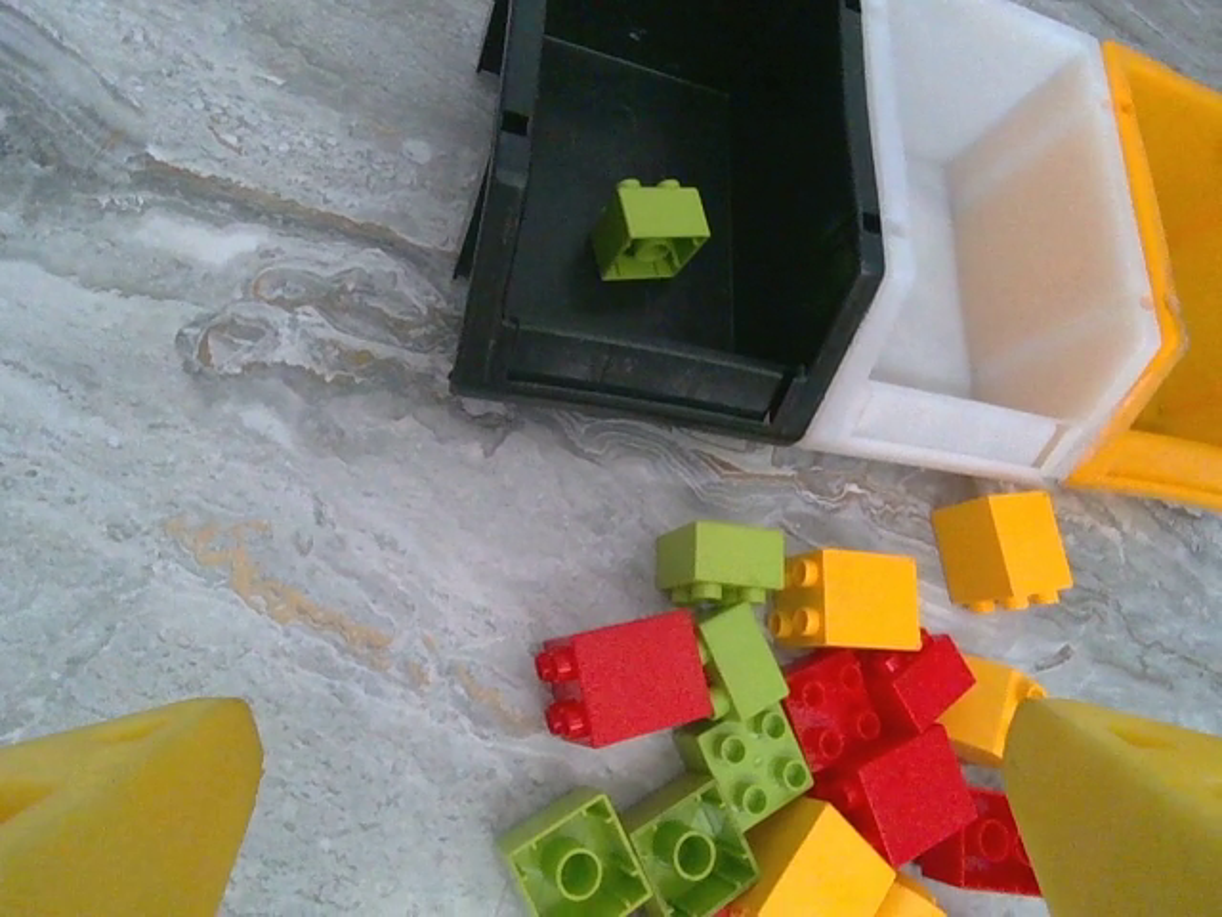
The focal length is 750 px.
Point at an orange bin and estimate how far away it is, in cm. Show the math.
Position in the image: (1159, 447)
Edges: (1145, 493), (1178, 75)
Size in the image = √((1178 − 1145)² + (493 − 75)²) = 419 px
Real size ≈ 18.1 cm
Distance = focal length × real size / size in the image = 750 × 18.1 / 419 = 32.4 cm
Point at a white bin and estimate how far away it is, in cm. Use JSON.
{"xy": [1007, 333], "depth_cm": 32.1}
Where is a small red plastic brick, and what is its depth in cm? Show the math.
Position in the image: (625, 679)
Edges: (554, 698), (701, 662)
Size in the image = √((701 − 554)² + (698 − 662)²) = 151 px
Real size ≈ 4.6 cm
Distance = focal length × real size / size in the image = 750 × 4.6 / 151 = 22.8 cm
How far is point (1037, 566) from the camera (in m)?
0.281
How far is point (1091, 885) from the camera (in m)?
0.077
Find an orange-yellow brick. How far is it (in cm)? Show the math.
Position in the image: (978, 721)
Edges: (970, 761), (1008, 667)
Size in the image = √((1008 − 970)² + (761 − 667)²) = 101 px
Real size ≈ 3.6 cm
Distance = focal length × real size / size in the image = 750 × 3.6 / 101 = 26.7 cm
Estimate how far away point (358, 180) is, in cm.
26.0
